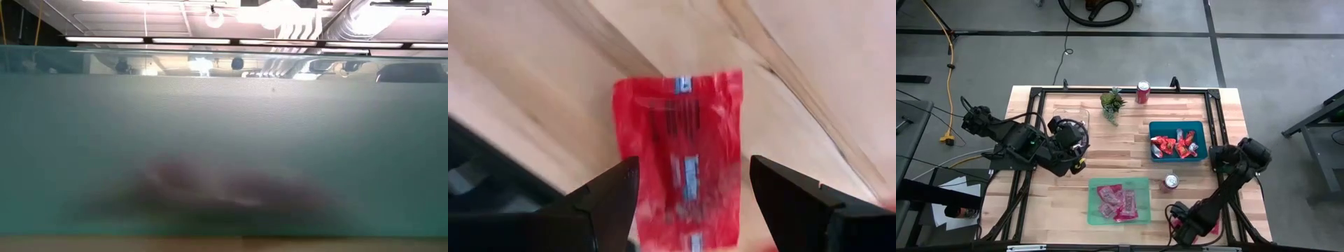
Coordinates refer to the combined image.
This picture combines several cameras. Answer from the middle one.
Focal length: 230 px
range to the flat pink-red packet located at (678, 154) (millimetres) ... 109
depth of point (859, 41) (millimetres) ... 92
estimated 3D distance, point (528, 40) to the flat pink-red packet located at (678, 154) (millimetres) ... 85
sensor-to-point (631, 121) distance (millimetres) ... 107
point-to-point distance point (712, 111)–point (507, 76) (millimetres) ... 99
